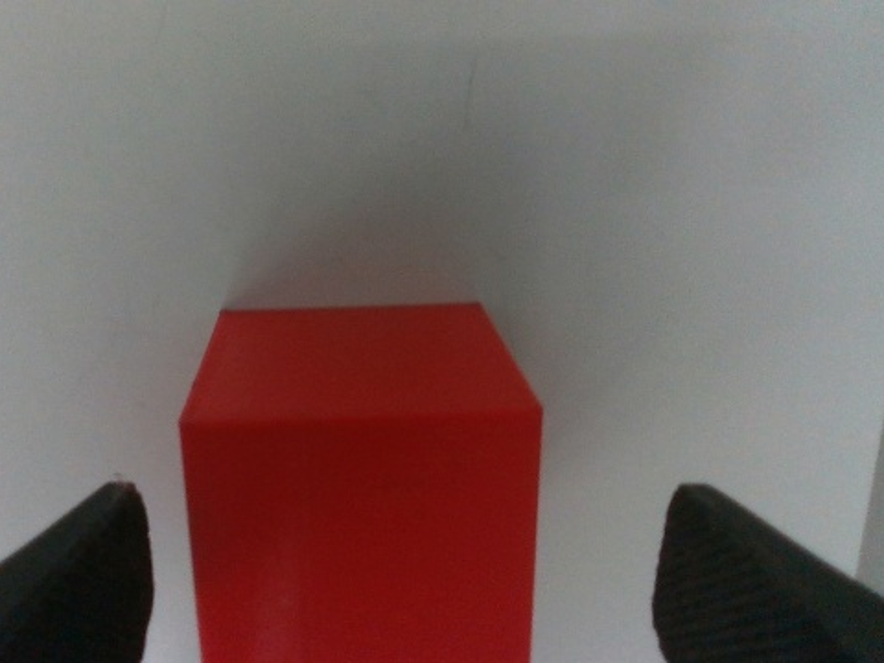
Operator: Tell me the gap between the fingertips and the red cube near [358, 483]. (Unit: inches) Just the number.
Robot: 0.5
